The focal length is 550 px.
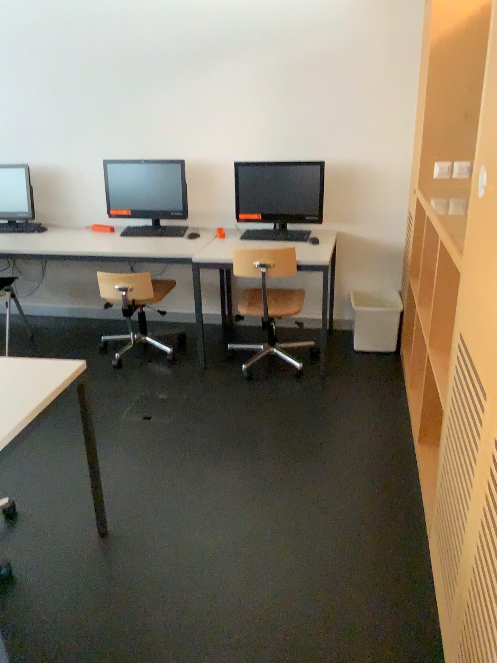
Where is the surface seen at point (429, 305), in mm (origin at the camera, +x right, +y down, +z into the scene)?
(870, -89, 2631)

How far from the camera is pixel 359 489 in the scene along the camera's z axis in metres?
2.36

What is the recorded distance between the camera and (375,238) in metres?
3.78

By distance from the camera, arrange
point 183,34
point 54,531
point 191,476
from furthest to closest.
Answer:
point 183,34
point 191,476
point 54,531

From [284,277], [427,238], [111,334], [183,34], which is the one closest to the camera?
[427,238]

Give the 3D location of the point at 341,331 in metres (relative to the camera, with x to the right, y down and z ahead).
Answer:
(0.69, 0.05, 4.04)

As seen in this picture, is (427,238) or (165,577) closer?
(165,577)

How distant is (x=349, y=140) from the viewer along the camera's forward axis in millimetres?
3590

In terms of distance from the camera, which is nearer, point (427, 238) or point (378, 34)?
point (427, 238)

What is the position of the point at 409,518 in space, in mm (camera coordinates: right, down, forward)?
(644, 772, 2197)

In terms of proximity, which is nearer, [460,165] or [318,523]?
[318,523]

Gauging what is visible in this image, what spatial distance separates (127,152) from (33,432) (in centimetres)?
209

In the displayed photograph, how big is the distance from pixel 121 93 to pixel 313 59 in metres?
1.31

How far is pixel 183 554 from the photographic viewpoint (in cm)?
204

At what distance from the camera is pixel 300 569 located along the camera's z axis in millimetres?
1961

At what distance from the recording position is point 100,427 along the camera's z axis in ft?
9.39

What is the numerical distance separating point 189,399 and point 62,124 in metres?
2.23

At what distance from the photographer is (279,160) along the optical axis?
370cm

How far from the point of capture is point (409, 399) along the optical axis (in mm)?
2922

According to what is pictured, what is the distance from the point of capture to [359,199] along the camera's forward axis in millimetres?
3715

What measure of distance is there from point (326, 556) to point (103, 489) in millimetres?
1001

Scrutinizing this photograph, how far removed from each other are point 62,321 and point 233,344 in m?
1.44

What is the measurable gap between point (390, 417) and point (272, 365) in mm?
832
